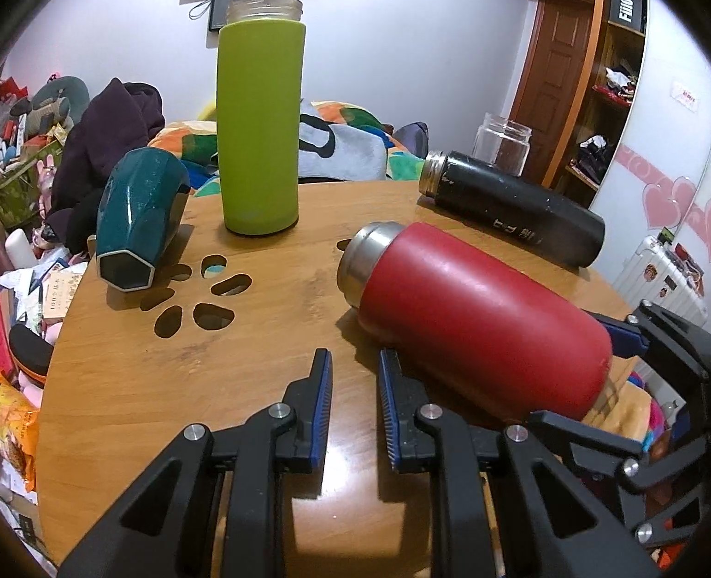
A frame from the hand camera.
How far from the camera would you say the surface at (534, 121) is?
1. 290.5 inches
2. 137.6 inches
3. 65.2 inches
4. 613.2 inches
3

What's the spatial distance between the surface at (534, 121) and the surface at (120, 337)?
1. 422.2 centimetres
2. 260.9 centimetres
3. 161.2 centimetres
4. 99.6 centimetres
2

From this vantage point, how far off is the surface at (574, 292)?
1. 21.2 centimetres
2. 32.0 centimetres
1

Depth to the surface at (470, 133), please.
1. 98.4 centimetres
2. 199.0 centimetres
2

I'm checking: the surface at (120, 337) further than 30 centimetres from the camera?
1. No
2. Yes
1

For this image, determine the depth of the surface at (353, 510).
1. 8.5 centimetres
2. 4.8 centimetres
1

